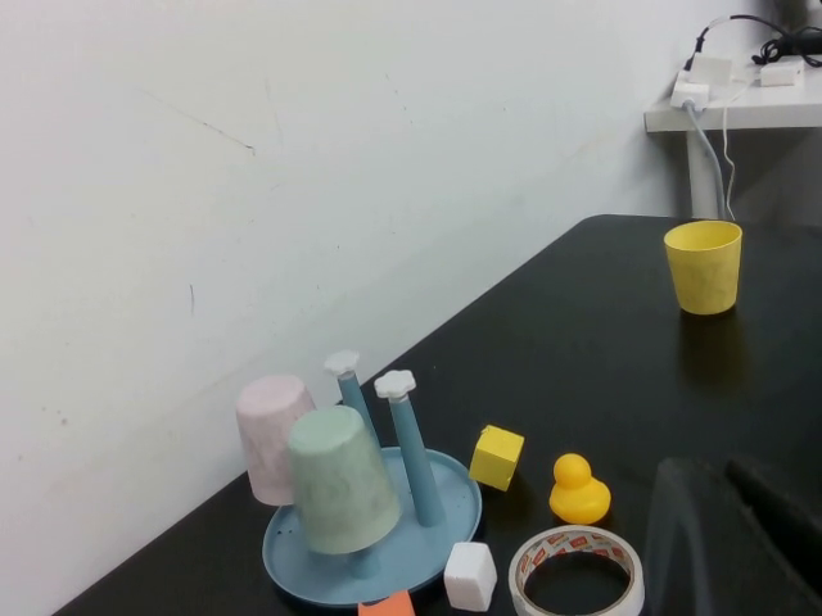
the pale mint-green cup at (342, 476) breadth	6.6 cm
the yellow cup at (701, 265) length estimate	10.9 cm
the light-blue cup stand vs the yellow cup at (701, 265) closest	The light-blue cup stand
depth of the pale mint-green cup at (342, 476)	53.0 cm
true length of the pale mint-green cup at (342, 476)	10.2 cm
